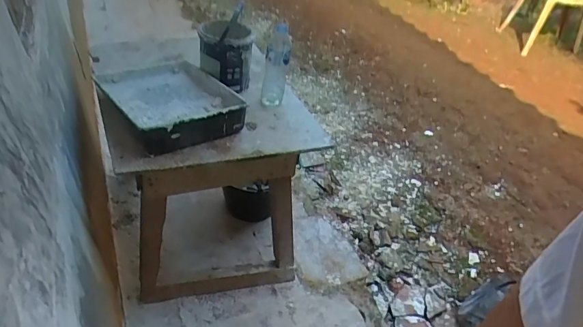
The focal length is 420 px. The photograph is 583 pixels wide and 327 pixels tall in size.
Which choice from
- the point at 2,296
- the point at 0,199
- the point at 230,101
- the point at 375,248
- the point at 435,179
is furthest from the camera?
the point at 435,179

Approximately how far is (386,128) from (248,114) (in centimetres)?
144.7

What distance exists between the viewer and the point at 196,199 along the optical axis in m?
1.551

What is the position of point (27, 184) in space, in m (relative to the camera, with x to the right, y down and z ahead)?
(-0.363, 0.030, 0.572)

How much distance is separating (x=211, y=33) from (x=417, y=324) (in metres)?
1.158

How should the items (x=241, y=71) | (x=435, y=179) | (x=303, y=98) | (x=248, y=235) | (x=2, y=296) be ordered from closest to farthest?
(x=2, y=296) < (x=241, y=71) < (x=248, y=235) < (x=435, y=179) < (x=303, y=98)

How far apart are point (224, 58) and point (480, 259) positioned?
1.287 m

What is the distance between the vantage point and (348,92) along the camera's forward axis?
2813 millimetres

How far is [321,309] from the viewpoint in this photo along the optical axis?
1.287 meters

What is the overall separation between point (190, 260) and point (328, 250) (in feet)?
1.559

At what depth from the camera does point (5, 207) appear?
1.528 ft

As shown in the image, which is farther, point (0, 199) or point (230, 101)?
point (230, 101)

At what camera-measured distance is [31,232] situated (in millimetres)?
541

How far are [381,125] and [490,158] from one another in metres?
0.615

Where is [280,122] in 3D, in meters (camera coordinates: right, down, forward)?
(-0.030, -0.116, 1.184)

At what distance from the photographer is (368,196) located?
193.0 centimetres

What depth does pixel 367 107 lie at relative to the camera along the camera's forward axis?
8.543 feet

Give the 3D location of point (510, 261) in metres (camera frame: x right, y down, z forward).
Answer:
(0.892, 0.398, 1.691)

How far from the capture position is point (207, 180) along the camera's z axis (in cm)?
102.5

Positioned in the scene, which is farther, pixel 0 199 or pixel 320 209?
pixel 320 209

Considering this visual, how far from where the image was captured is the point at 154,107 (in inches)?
43.34

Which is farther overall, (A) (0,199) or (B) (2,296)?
(A) (0,199)

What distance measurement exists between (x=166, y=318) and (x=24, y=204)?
2.606 ft
